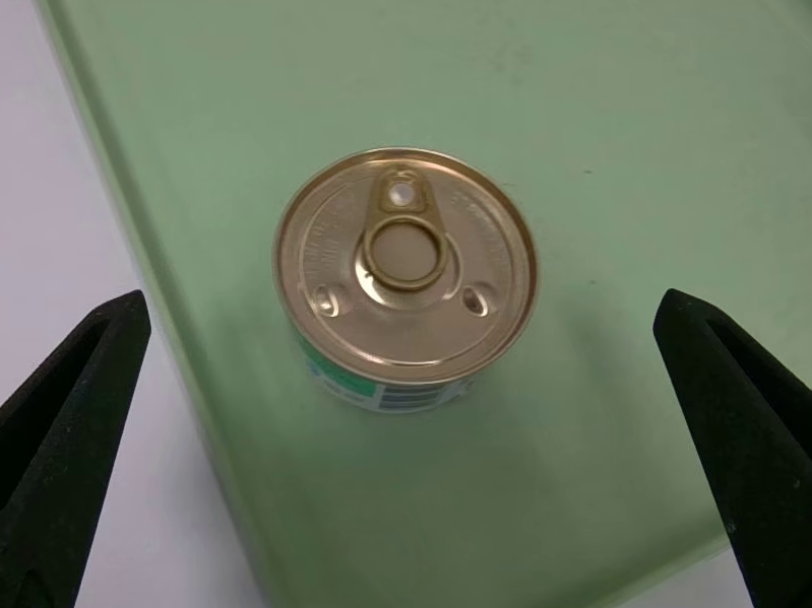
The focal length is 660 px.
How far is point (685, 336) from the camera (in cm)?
10.8
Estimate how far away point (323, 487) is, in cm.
17.9
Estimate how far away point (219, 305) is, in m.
0.196
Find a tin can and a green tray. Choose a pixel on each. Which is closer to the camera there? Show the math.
Tin can: pixel (402, 241), depth ≈ 16.7 cm
Green tray: pixel (724, 146), depth ≈ 22.6 cm
Depths: 16.7 < 22.6
Closer: tin can
